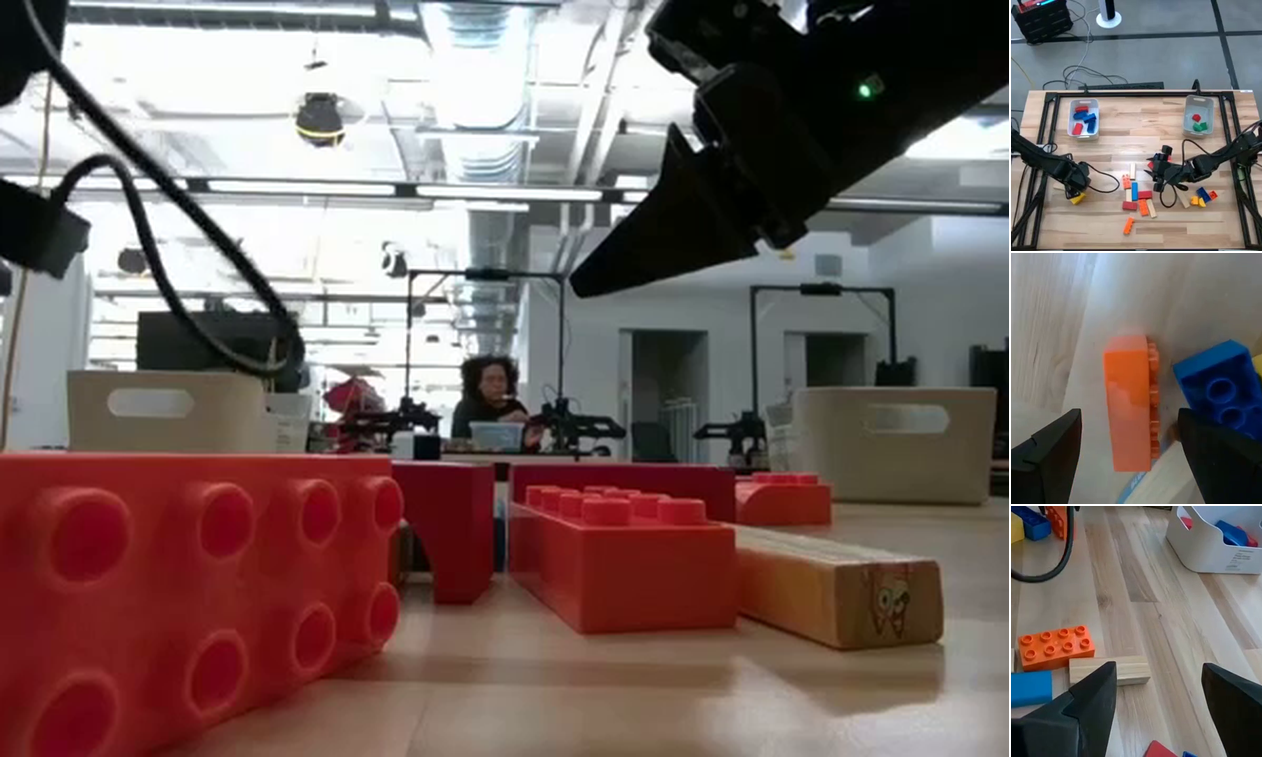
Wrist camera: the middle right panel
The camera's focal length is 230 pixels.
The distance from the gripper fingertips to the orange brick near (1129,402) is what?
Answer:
It measures 1.2 centimetres.
